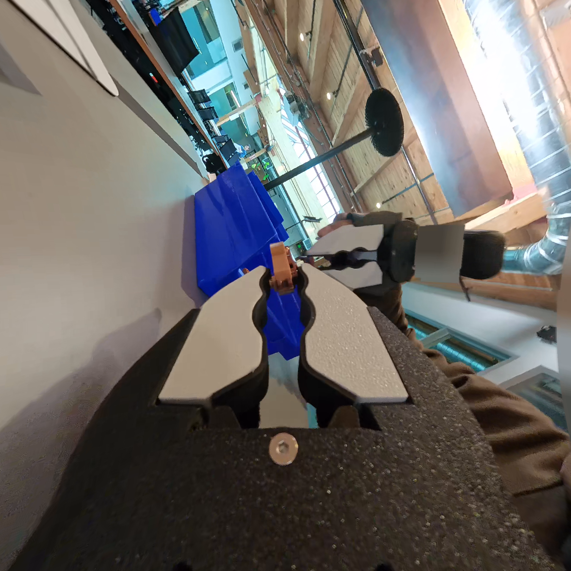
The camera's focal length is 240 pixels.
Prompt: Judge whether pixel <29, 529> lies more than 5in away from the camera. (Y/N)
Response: N

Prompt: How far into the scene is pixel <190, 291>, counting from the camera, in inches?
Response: About 9.4in.

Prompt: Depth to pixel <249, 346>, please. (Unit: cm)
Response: Approximately 7.8cm.

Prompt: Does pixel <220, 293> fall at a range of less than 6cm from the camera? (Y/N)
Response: N

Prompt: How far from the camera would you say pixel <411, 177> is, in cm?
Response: Maybe 409.9cm.

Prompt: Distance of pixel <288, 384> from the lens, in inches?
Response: Roughly 16.9in.

